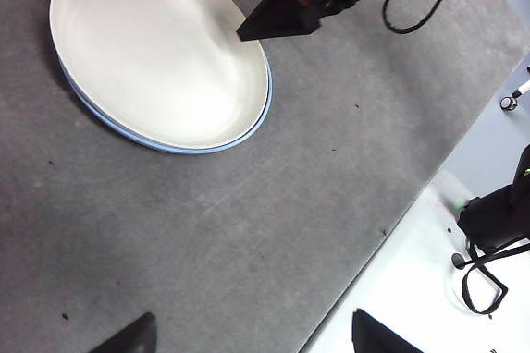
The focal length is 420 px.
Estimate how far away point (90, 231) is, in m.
0.328
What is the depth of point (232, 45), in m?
0.447
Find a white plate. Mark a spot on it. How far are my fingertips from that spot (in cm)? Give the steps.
Where the fingertips would meet: at (259, 323), depth ≈ 12.3 cm
White plate: at (163, 69), depth ≈ 40.4 cm
Ahead = object depth − fingertip depth = 40.4 − 12.3 = 28.1 cm
Right of the fingertips ≈ -9.0 cm
Down from the fingertips ≈ -17.6 cm
Distance = √(ahead² + right² + down²) = √(28.1² + (-9.0)² + (-17.6)²) = 34.4 cm
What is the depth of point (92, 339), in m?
0.303
